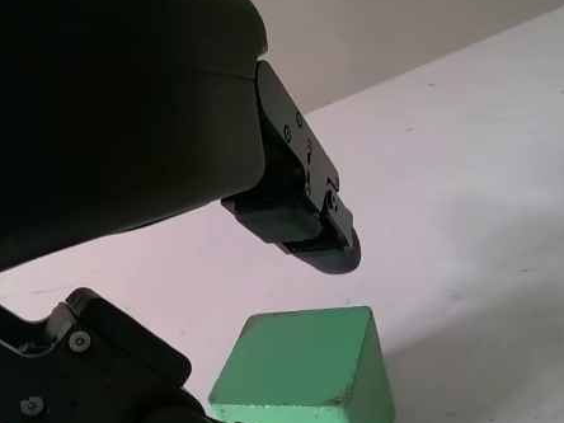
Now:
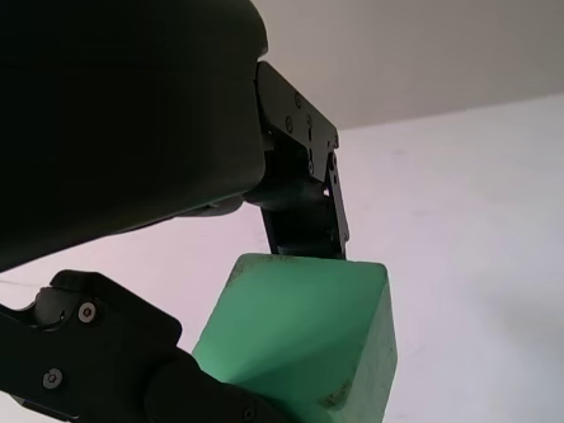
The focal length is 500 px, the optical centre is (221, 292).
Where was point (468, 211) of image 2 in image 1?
[563, 63]
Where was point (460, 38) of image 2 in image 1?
out of view
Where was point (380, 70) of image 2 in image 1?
out of view
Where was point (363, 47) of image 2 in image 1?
out of view
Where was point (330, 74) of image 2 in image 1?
out of view
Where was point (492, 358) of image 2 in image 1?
out of view
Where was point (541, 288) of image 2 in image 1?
out of view
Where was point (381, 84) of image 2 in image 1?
out of view
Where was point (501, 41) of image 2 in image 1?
out of view
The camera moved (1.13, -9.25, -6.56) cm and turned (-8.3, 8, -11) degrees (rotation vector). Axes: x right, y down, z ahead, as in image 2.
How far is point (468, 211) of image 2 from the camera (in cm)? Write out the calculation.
Match in image 1: (563, 63)
Lens distortion: small
Without the rotation = (563, 63) rotated by (8.3, -8, 11) degrees = (530, 58)
Shift in y = 58 - 211 = -153 px
Pixels from centre = 58 - 292 = -234 px
Depth = (focal length × move down - pixels from centre × move ahead) / shift = (500 × (-9.25) - (-234) × (-6.56)) / (-153) = (-4625 - 1535.04) / (-153) = -6160.04 / (-153) = 40.3 cm
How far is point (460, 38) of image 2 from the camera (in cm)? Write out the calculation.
Match in image 1: out of view, so can't triangulate
Estimated depth ≈ 45.7 cm
